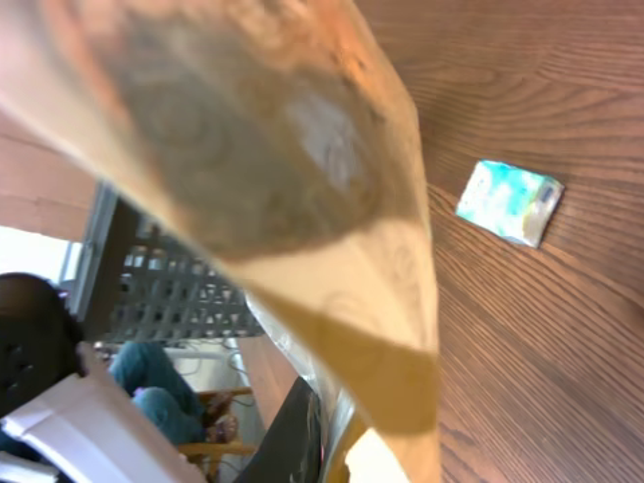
Estimate the camera's range to the point at <569, 384>.
1. 54.9 cm
2. 28.4 cm
-> 2
The point at <40, 295> from the point at <423, 51>, distance?
1. 45.9 cm
2. 13.2 cm
3. 24.6 cm
4. 85.7 cm
-> 1
Pick the farther one: the point at <423, 51> or the point at <570, 239>.
1. the point at <423, 51>
2. the point at <570, 239>
-> 1
Which of the point at <448, 432> and the point at <40, 295> is at the front, depth-wise?
1. the point at <448, 432>
2. the point at <40, 295>
-> 2
What is the true 3D distance from the point at <448, 432> to the point at <570, 239>?
1. 18.7 cm
2. 9.8 cm
-> 1
Distance between the point at <266, 463> and the point at <15, 157> please
1. 143.2 cm
2. 81.1 cm
3. 45.9 cm
4. 252.9 cm
-> 2
